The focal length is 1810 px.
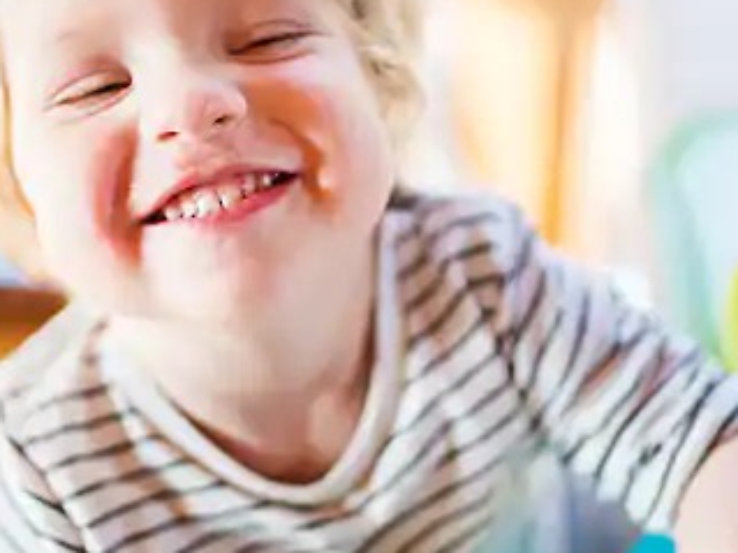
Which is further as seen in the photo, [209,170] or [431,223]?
[431,223]

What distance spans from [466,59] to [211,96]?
2.13 feet

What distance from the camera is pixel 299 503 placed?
28.3 inches

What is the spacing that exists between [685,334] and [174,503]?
10.3 inches

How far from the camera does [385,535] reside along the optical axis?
0.73m

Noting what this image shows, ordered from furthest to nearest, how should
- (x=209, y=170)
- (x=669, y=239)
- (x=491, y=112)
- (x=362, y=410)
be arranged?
(x=491, y=112), (x=669, y=239), (x=362, y=410), (x=209, y=170)

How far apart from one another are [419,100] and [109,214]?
0.18m

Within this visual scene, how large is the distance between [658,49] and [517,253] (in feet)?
0.89

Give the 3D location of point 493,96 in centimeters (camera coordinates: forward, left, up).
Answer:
(127, -9, 13)

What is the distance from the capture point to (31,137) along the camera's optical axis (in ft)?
2.16

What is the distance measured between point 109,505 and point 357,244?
14 cm

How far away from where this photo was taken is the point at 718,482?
0.70 m

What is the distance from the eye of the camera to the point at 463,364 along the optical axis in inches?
29.0

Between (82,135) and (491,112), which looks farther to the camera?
(491,112)

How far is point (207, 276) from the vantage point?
0.63 metres

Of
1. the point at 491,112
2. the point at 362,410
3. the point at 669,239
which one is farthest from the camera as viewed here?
the point at 491,112

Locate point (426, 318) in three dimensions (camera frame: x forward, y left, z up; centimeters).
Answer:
(75, -2, -2)

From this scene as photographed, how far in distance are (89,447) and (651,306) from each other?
12.0 inches

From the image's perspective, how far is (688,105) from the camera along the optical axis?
37.5 inches

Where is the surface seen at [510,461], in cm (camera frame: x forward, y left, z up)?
(75, -6, -8)

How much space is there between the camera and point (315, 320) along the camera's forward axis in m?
0.71

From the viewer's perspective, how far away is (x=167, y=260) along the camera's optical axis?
2.08 ft
